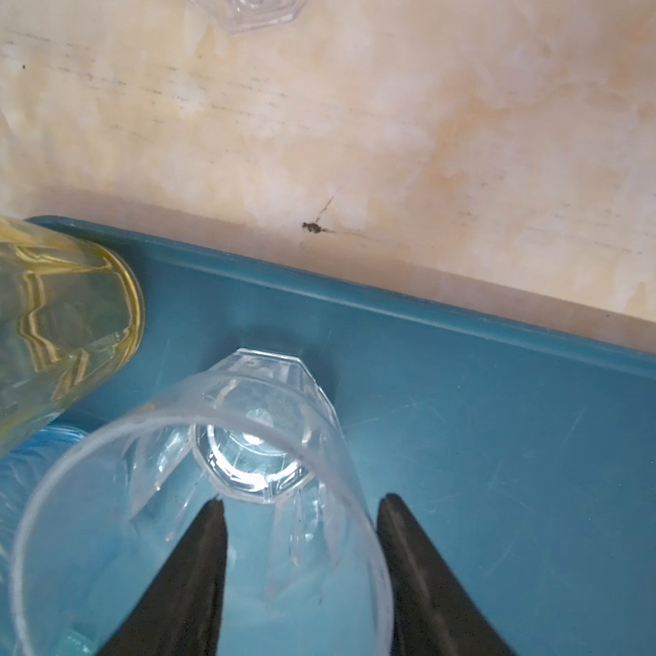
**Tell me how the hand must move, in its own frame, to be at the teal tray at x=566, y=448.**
right by 114 millimetres, down by 37 millimetres and forward by 60 millimetres

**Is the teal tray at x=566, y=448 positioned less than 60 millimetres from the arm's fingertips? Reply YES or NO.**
NO

